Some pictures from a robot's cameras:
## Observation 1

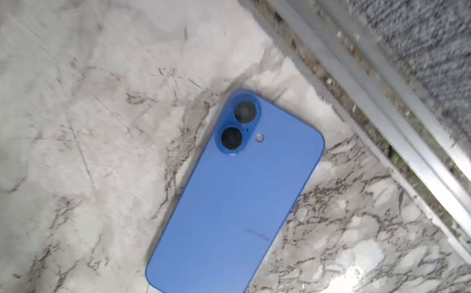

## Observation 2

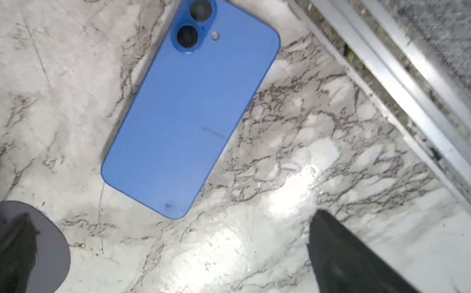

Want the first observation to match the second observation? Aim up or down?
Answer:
down
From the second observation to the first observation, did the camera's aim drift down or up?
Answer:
up
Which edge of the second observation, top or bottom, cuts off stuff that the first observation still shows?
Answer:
top
